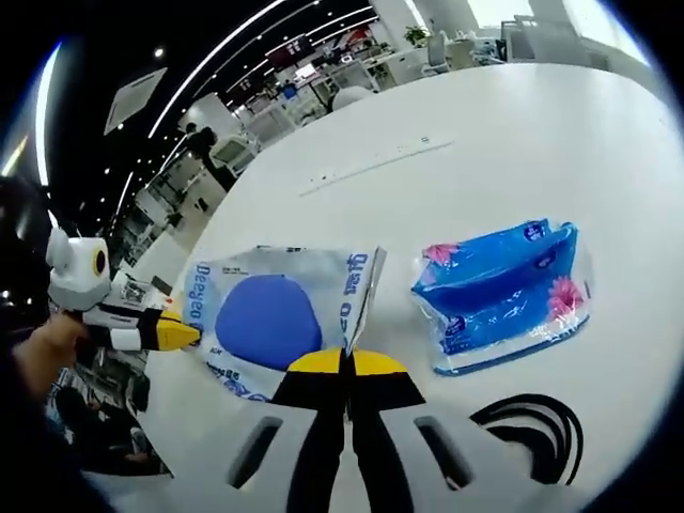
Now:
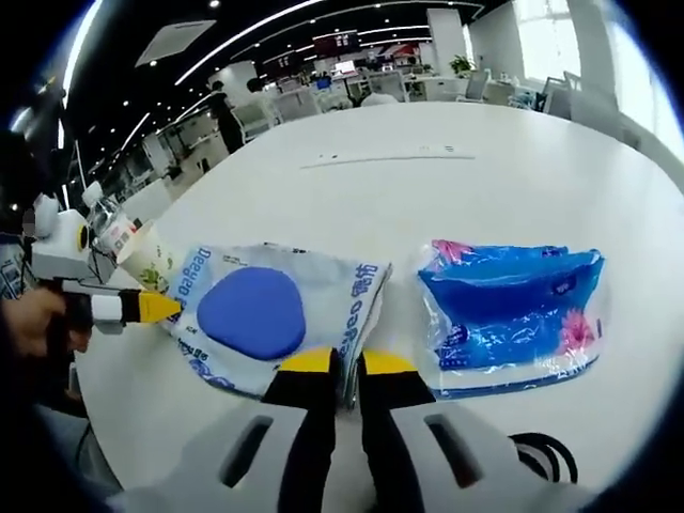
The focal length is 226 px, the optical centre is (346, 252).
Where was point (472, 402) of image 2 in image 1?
[476, 375]
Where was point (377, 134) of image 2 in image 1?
[356, 140]
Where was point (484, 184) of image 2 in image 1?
[463, 170]
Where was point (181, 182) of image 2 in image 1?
[184, 227]
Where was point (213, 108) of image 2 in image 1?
[192, 149]
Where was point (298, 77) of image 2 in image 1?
[264, 94]
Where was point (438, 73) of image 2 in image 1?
[396, 48]
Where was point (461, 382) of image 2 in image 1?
[466, 360]
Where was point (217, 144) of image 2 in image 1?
[208, 182]
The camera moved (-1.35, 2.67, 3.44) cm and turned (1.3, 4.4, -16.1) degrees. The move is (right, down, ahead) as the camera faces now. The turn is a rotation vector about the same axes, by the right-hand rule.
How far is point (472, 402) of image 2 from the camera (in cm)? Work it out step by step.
In image 1: (476, 375)
Lens distortion: too large to triangulate
Depth by eye ≈ 9.0 cm
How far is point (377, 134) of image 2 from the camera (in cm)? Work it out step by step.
In image 1: (356, 140)
Lens distortion: too large to triangulate
Depth by eye ≈ 43.8 cm
